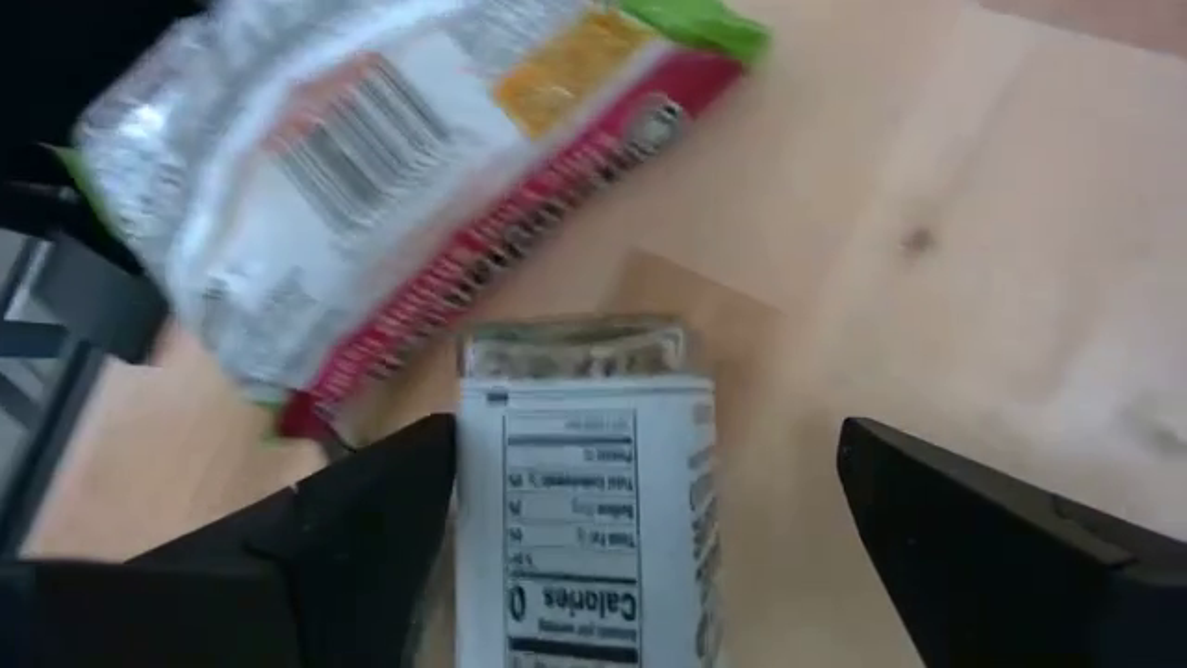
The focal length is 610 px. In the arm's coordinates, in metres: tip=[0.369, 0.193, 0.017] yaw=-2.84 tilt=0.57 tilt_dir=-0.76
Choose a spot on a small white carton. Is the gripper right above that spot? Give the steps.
Small white carton: at (585, 492)
Going straight down, the gripper lands at: (652, 439)
Error right in the picture ≈ -0.007 m
Error up in the picture ≈ -0.007 m
Picture right, in the arm's axes = (cos(yaw), sin(yaw)) = (cos(-2.84), sin(-2.84)) = (-0.955, -0.297)
Picture up, in the arm's axes = (-sin(yaw), cos(yaw)) = (0.297, -0.955)
Move = error right × picture right + error up × picture up = -0.007 × (-0.955, -0.297) + (-0.007) × (0.297, -0.955) = (0.005, 0.009) m
New position = tip + move = (0.369, 0.193) + (0.005, 0.009) = (0.374, 0.202) m
Length of the move = √(0.005² + 0.009²) = 0.010 m
Lined up (within 0.02 m)? 0.010 < 0.02, so yes
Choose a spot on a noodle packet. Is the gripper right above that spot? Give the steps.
Noodle packet: at (401, 177)
Going straight down, the gripper lands at: (652, 439)
Error right in the picture ≈ -0.045 m
Error up in the picture ≈ 0.050 m
Picture right, in the arm's axes = (cos(yaw), sin(yaw)) = (cos(-2.84), sin(-2.84)) = (-0.955, -0.297)
Picture up, in the arm's axes = (-sin(yaw), cos(yaw)) = (0.297, -0.955)
Move = error right × picture right + error up × picture up = -0.045 × (-0.955, -0.297) + 0.050 × (0.297, -0.955) = (0.058, -0.034) m
New position = tip + move = (0.369, 0.193) + (0.058, -0.034) = (0.427, 0.159) m
Length of the move = √(0.058² + (-0.034)²) = 0.067 m
Lined up (within 0.02 m)? 0.067 ≥ 0.02, so no
